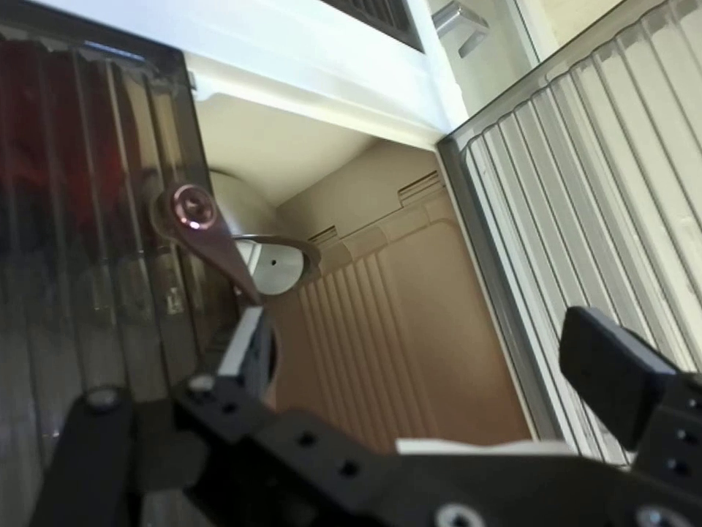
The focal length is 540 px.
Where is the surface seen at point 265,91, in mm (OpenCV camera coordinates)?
(-35, -71, 220)

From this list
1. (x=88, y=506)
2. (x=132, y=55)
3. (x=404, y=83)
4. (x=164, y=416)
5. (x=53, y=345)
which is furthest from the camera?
(x=404, y=83)

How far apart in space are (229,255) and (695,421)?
0.134 m

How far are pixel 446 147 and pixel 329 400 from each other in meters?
0.240

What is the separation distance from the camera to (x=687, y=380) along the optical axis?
0.123 m

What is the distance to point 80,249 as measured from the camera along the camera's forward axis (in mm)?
153

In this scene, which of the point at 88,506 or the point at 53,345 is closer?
the point at 88,506

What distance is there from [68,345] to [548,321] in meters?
0.265

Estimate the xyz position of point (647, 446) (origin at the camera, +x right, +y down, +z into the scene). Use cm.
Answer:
(4.9, 3.0, 9.3)

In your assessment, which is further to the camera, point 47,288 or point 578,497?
point 47,288

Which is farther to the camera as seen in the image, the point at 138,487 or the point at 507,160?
the point at 507,160

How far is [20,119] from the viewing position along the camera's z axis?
0.153 metres

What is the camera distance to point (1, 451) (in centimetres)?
12.3

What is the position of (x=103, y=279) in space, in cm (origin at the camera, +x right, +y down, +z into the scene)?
(-7.4, 0.5, 15.4)

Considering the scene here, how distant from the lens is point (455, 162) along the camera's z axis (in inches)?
13.53

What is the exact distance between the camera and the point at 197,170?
187 mm

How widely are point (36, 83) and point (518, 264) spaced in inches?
10.58

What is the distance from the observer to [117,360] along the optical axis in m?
0.149

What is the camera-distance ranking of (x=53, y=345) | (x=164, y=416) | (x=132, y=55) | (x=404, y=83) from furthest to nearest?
(x=404, y=83), (x=132, y=55), (x=53, y=345), (x=164, y=416)

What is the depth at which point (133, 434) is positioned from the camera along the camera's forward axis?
9.5 centimetres

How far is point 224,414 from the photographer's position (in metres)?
0.104

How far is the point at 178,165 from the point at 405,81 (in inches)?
6.59

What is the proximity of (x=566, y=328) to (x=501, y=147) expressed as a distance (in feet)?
0.643
